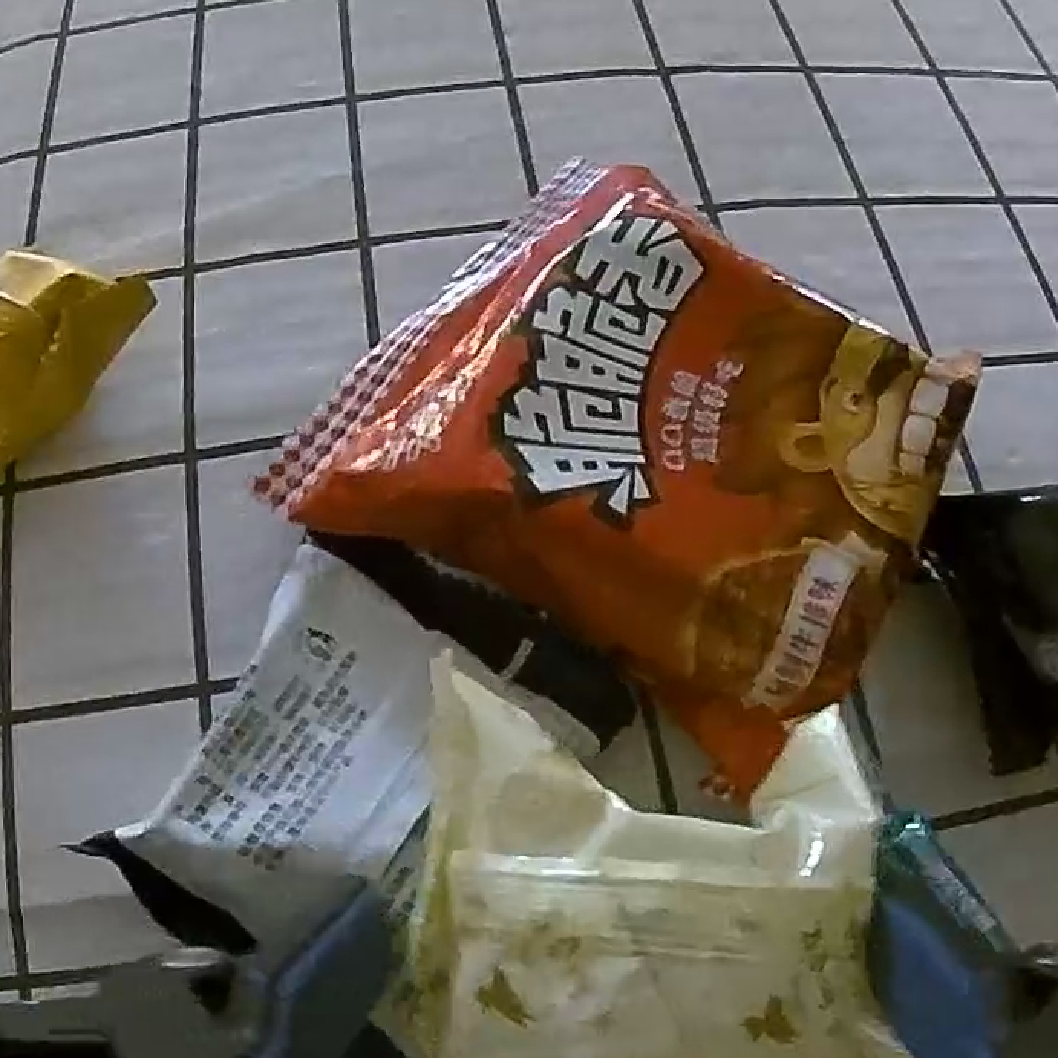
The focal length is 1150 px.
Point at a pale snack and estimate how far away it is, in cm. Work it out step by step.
Position in the image: (581, 934)
Endpoints: (417, 901), (873, 893)
Size in the image = √((873 - 417)² + (901 - 893)²) = 456 px
Physical size ≈ 5.6 cm
Distance from the camera = focal length · physical size / size in the image = 1150 · 5.6 / 456 = 14.1 cm
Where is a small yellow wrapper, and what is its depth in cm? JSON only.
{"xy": [20, 348], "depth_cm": 18.8}
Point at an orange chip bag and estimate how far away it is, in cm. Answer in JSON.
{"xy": [623, 423], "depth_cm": 18.6}
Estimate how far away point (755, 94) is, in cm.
26.2
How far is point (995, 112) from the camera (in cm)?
27.2
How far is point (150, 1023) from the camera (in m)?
0.08
